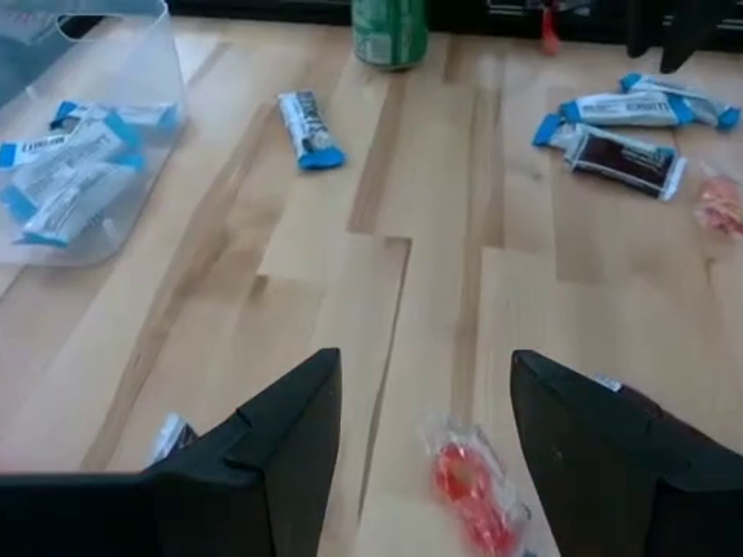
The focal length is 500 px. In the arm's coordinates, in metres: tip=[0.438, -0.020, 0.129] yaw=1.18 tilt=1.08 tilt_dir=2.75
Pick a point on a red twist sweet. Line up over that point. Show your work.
Red twist sweet: at (468, 480)
Spot straight below the gripper: (405, 539)
Error right in the image ~ 0.028 m
Error up in the image ~ 0.022 m
Image right, in the arm's axes = (cos(yaw), sin(yaw)) = (cos(1.18), sin(1.18)) = (0.381, 0.925)
Image up, in the arm's axes = (-sin(yaw), cos(yaw)) = (-0.925, 0.381)
Move = error right * image right + error up * image up = 0.028 * (0.381, 0.925) + 0.022 * (-0.925, 0.381) = (-0.010, 0.034) m
New position = tip + move = (0.438, -0.020) + (-0.010, 0.034) = (0.428, 0.014) m
Distance to move = sqrt((-0.010)**2 + 0.034**2) = 0.035 m
Lined up to begin with (within 0.02 m)? 0.035 >= 0.02, so no
